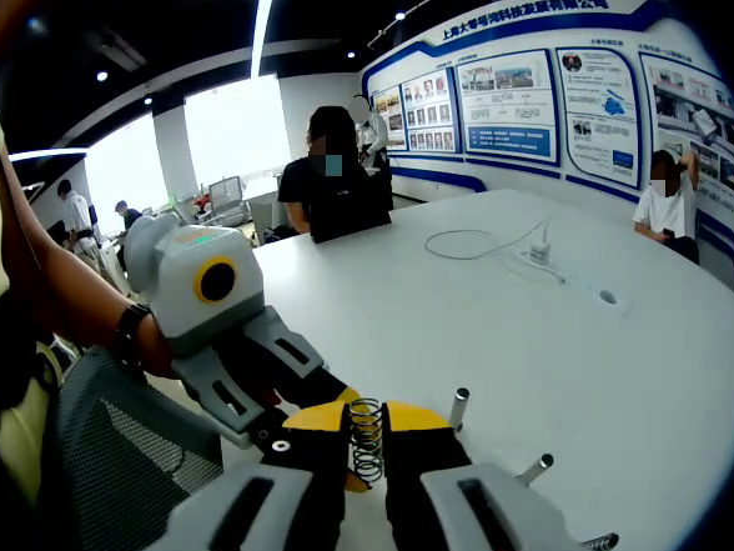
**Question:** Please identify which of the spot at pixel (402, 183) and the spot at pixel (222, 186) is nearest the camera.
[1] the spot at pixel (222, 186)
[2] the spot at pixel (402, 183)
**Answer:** 1

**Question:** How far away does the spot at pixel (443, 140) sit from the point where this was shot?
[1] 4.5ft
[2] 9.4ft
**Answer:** 2

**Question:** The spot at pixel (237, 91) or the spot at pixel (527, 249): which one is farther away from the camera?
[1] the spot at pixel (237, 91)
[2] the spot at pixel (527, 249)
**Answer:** 1

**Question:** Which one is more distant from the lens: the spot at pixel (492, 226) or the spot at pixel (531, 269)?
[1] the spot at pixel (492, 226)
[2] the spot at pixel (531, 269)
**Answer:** 1

